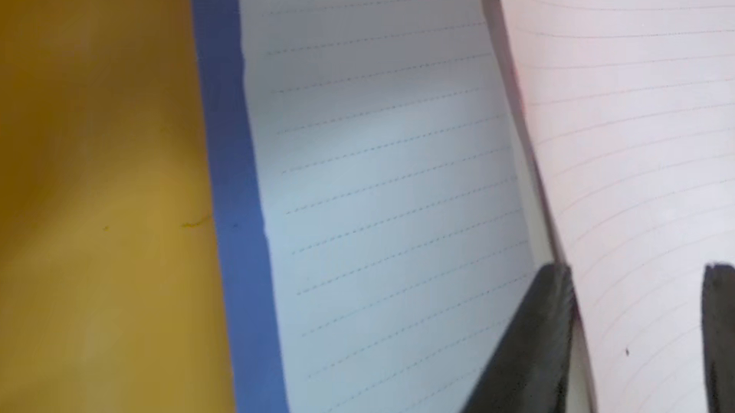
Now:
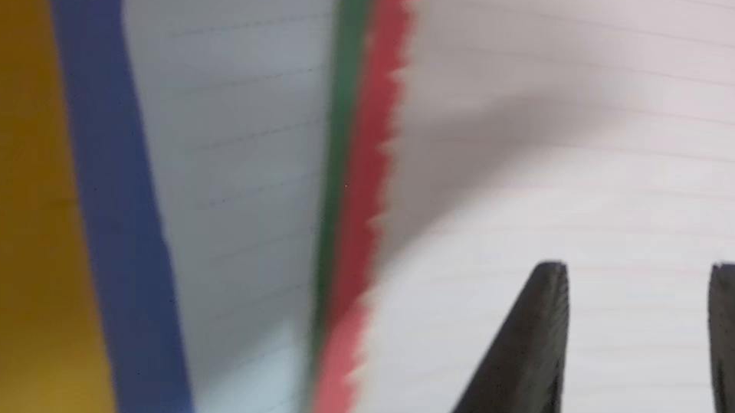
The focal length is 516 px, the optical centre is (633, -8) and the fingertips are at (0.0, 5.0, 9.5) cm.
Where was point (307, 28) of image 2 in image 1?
[361, 84]
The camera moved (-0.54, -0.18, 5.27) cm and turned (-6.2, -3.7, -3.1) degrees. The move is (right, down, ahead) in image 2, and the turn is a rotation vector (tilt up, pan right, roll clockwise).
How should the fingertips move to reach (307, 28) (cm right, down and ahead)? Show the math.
Match in image 1: (361, 84)
Lens distortion: small
Corrected for the turn = (361, 84) rotated by (6.2, 3.7, 3.1) degrees = (402, 12)
Disparity in x = 402 - 307 = 95 px
Pixels from centre = 402 - 633 = -231 px
Depth = (focal length * move right - pixels from centre * move ahead) / disparity = (516 * (-0.54) - (-231) * 5.27) / 95 = (-278.64 - (-1217.37)) / 95 = 938.73 / 95 = 9.9 cm
Right of the camera = (x - centre x) * depth / focal length = (307 - 633) * 9.9 / 516 = -6.3 cm
Down from the camera = (y - centre y) * depth / focal length = (28 - (-8)) * 9.9 / 516 = 0.7 cm
Offset = (right, down, depth) - fingertips = (-6.3, 0.7, 9.9) - (0.0, 5.0, 9.5) = (-6.3, -4.3, 0.4) cm
Between the fingers? no
